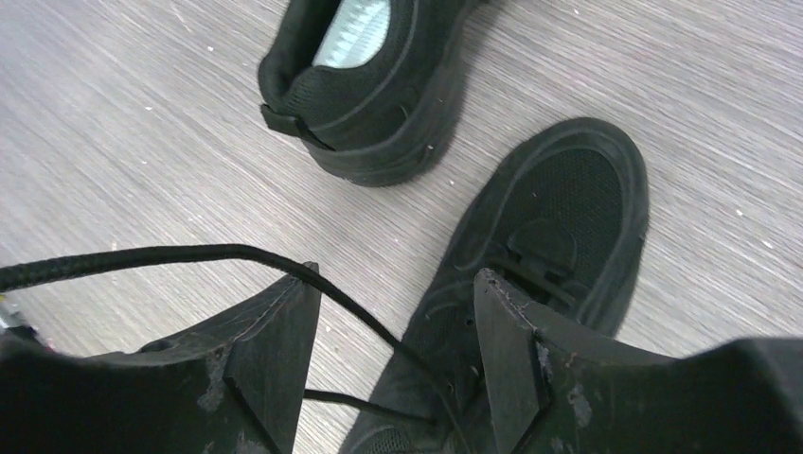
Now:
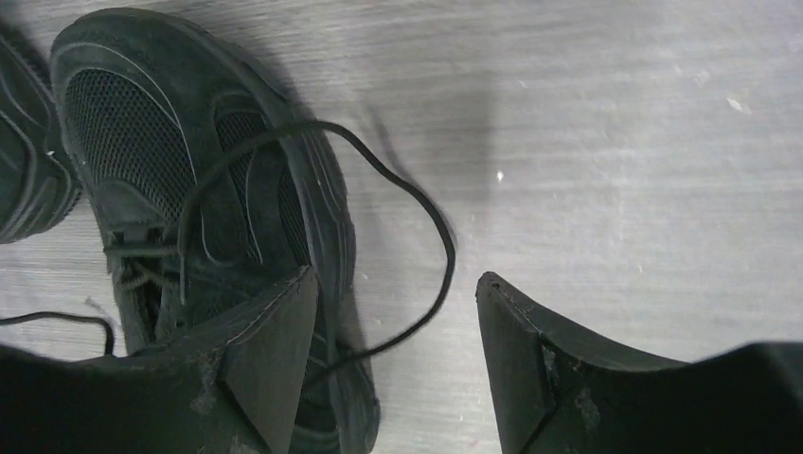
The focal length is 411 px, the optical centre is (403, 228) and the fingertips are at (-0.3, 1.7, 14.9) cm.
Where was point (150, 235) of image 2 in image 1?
[547, 276]
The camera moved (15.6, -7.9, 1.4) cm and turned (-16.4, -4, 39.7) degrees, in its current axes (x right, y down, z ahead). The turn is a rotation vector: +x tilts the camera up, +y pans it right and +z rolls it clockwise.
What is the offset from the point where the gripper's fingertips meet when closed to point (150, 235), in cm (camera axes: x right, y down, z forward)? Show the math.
In image 1: (547, 276)
Lens distortion: small
Corrected for the turn = (547, 276) rotated by (16.4, 4, -39.7) degrees = (541, 45)
Shift in x = 541 − 150 = 391 px
Pixels from centre = 541 − 403 = 138 px
Depth = (focal length × move right − pixels from centre × move ahead) ÷ shift = (411 × 15.6 − 138 × 1.4) ÷ 391 = (6411.6 − 193.2) ÷ 391 = 6218.4 ÷ 391 = 15.9 cm
Right of the camera = (x − centre x) × depth ÷ focal length = (150 − 403) × 15.9 ÷ 411 = -9.8 cm
Down from the camera = (y − centre y) × depth ÷ focal length = (235 − 228) × 15.9 ÷ 411 = 0.3 cm
Offset = (right, down, depth) − fingertips = (-9.8, 0.3, 15.9) − (-0.3, 1.7, 14.9) = (-9.5, -1.4, 1.0) cm
Between the fingers? no
